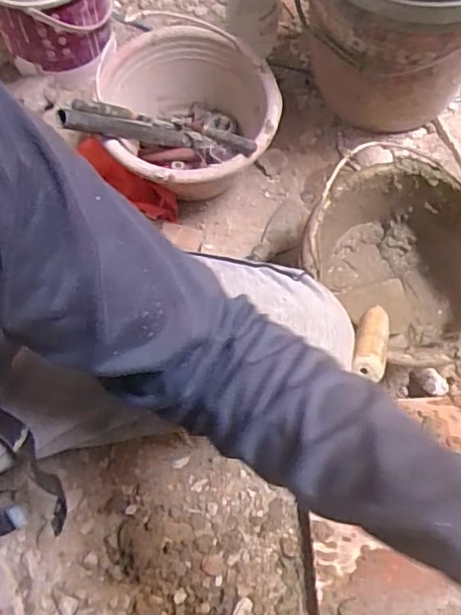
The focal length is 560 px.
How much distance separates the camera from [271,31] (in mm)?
885

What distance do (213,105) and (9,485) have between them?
62.6cm

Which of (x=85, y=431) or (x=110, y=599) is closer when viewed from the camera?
(x=85, y=431)

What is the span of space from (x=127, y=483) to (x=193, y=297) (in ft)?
1.574

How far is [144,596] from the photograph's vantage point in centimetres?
66.9

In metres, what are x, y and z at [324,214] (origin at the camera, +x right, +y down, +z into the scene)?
(0.117, -0.117, 0.685)

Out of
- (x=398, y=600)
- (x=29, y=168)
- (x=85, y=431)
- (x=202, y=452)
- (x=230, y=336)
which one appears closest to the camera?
(x=29, y=168)

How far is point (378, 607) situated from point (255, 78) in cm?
69.0

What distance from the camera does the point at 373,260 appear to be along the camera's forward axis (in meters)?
0.778

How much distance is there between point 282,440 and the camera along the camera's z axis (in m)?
0.299

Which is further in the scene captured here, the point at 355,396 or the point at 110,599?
the point at 110,599

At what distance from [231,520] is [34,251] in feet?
1.786

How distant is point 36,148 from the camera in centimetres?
22.5

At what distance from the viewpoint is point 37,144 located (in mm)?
224

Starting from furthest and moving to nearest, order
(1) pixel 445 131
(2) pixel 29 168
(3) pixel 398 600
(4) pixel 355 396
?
(1) pixel 445 131 > (3) pixel 398 600 > (4) pixel 355 396 > (2) pixel 29 168

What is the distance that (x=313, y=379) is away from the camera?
30.5 centimetres

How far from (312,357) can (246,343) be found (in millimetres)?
39

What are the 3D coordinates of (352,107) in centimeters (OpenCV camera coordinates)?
(19.8, -32.3, 87.2)

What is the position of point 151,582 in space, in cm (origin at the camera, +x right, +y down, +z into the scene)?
(-9.1, 31.8, 67.4)

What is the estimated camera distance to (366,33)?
0.673m

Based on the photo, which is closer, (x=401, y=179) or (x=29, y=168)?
(x=29, y=168)

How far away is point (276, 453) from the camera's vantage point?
30.6cm

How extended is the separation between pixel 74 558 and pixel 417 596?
0.398 meters
